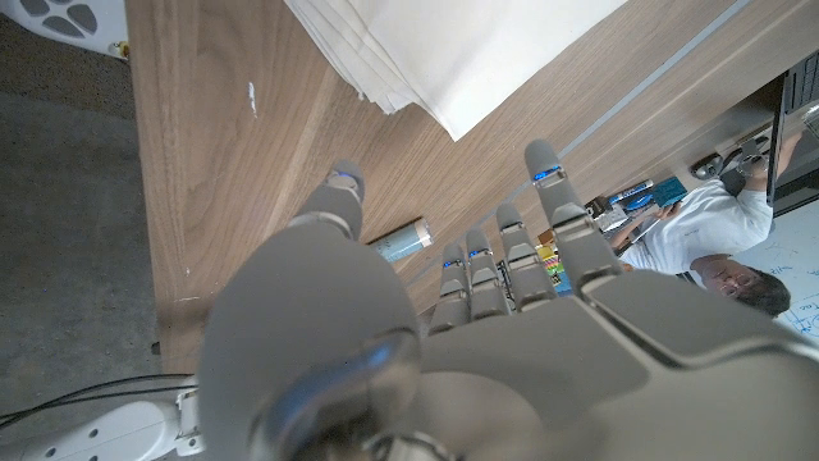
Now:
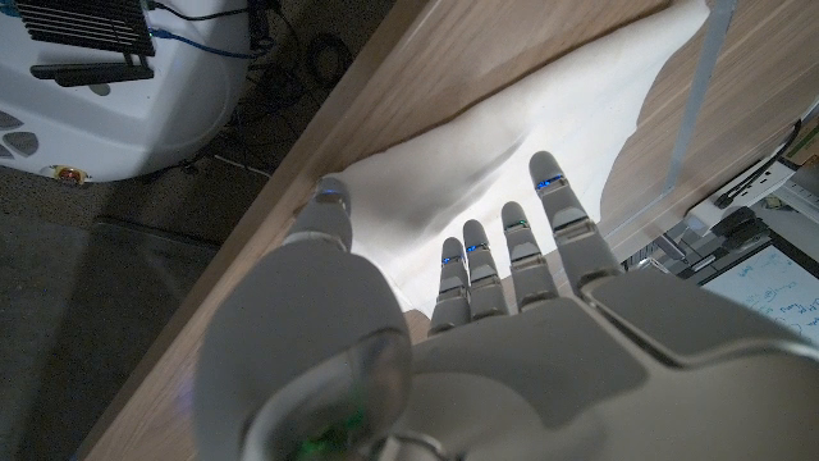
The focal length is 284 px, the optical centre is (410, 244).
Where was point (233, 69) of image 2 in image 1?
out of view
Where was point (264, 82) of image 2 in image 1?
out of view
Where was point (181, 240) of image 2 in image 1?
hidden
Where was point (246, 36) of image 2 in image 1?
out of view
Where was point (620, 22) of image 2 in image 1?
out of view
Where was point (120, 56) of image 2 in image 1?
out of view
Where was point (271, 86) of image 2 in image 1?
out of view
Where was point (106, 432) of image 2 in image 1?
[148, 220]
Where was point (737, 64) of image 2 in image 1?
out of view
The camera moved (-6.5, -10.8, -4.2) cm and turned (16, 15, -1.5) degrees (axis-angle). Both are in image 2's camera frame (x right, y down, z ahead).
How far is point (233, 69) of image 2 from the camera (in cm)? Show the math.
In image 1: out of view, so can't triangulate
Depth by eye ≈ 55.5 cm
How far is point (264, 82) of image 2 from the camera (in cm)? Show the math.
In image 1: out of view, so can't triangulate
Depth by eye ≈ 86.5 cm
